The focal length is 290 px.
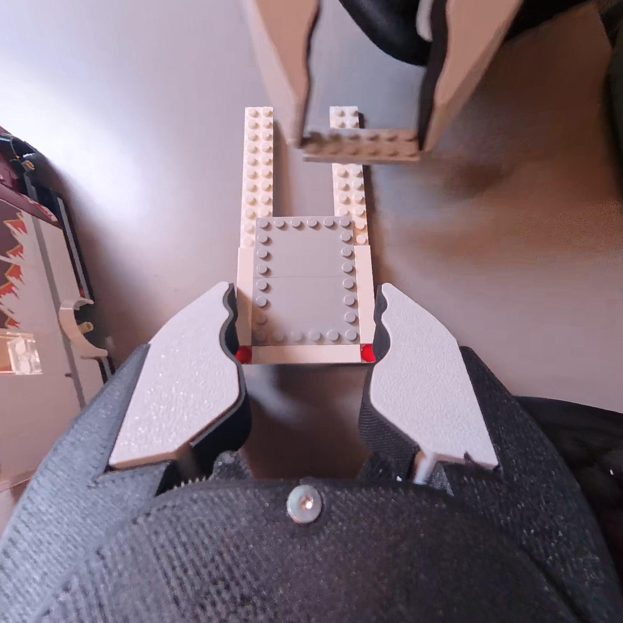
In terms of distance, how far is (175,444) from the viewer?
0.205ft

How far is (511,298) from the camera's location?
14.5cm

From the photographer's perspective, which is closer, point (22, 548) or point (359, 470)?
point (22, 548)

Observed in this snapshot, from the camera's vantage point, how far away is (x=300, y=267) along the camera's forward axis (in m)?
0.139

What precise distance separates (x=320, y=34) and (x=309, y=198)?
11.4 cm

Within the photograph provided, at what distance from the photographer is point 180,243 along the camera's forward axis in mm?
158

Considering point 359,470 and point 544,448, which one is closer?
point 544,448

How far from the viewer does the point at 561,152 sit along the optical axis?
15.8 cm

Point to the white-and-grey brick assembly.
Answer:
(305,288)

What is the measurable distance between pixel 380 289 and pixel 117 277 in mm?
139

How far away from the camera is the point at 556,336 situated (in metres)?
0.141

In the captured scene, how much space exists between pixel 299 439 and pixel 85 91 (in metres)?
0.246

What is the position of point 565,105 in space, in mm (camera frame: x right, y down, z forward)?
(142, -116, 163)

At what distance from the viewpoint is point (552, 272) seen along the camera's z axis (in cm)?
14.6

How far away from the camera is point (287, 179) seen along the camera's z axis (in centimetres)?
16.2

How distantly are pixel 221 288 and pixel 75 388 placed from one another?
74 mm

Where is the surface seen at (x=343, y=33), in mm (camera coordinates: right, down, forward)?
(20, -175, 179)

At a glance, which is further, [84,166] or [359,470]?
[84,166]

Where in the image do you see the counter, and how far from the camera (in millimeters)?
(129, 127), 173 millimeters
